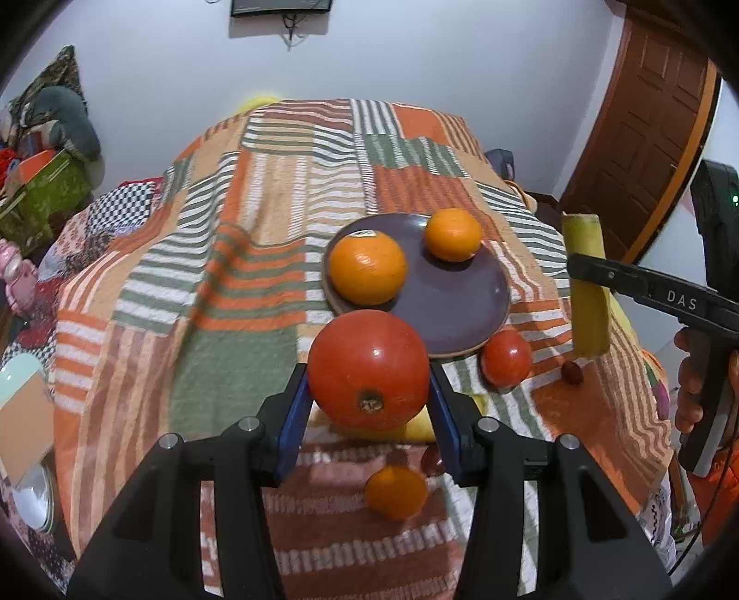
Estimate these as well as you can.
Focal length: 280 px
Camera distance of point <287, 334>? Reply in plain English.
9.0 in or so.
For this photo, is point <269, 464> or point <415, 326> closer to the camera? Reply in plain English.
Point <269, 464> is in front.
How far is point <228, 302> from me, looking through this camera? Reply in plain English.
Around 9.5 in.
In terms of distance to the camera, which is greater: point <397, 312> or point <594, 303>? Reply in plain English.
The more distant is point <397, 312>.
